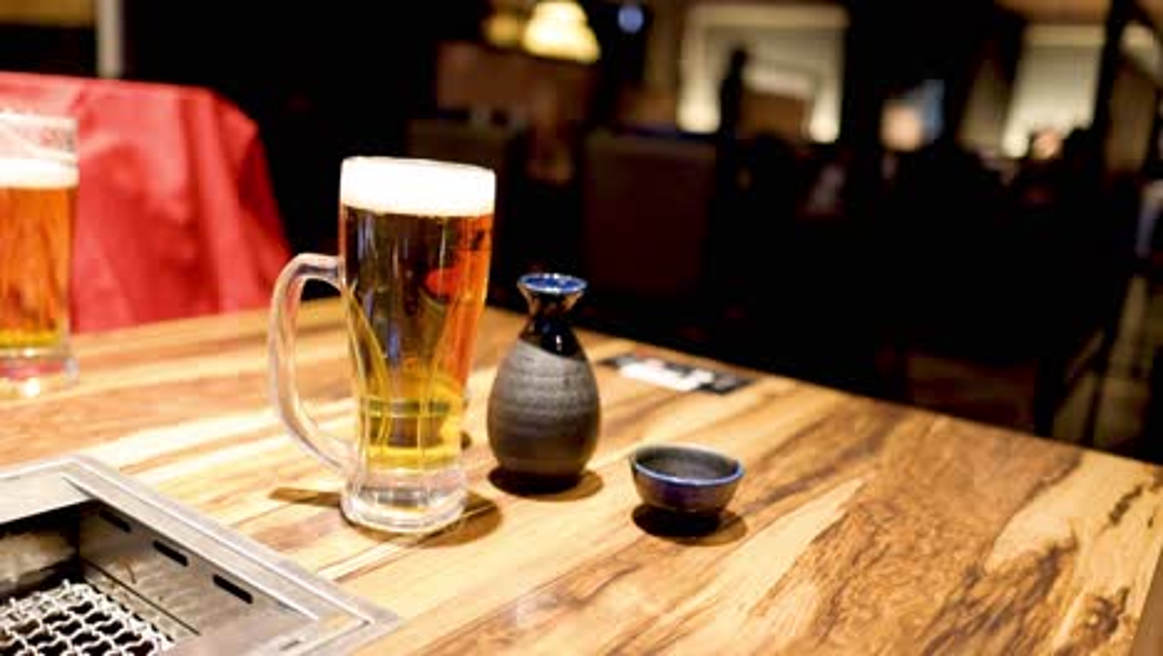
The true length of the beer mug located at (398, 336), not its pixel size, is 18.0 centimetres.
The 3D distance between the mug handle located at (287, 356) and the black ceramic sake bottle located at (545, 391) comes to 13.5 centimetres.
The distance between the lens and the black ceramic sake bottle is 72.6 centimetres.
